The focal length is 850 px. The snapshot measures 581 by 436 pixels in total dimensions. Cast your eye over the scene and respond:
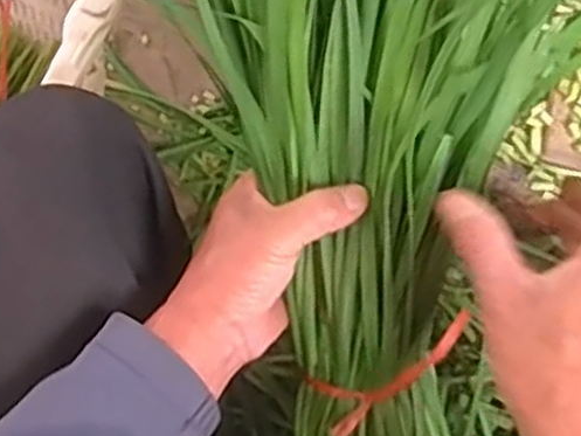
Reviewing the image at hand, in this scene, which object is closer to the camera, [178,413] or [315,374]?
[178,413]

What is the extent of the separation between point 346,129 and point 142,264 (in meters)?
0.147

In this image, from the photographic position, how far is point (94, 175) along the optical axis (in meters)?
0.497

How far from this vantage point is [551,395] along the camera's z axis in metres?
0.423

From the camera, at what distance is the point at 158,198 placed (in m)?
0.528

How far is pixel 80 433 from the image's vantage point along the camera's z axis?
17.72 inches

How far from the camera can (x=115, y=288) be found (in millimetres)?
502

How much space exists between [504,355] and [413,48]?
17.4cm

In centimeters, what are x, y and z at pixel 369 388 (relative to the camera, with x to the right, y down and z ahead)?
(4.3, 9.7, 52.5)

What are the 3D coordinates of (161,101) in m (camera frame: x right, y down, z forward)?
(-0.152, -0.138, 0.996)

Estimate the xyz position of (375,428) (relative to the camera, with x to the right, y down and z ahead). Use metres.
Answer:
(0.047, 0.122, 0.538)

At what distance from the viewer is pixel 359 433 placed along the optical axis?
53.1 centimetres

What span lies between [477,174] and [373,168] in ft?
0.184

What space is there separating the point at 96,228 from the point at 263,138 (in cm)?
11.3

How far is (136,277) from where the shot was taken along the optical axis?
516 mm

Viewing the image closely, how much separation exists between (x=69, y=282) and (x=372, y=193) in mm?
181

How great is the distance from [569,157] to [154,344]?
15.81 inches

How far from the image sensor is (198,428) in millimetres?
489

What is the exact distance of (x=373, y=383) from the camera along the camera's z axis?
524 millimetres
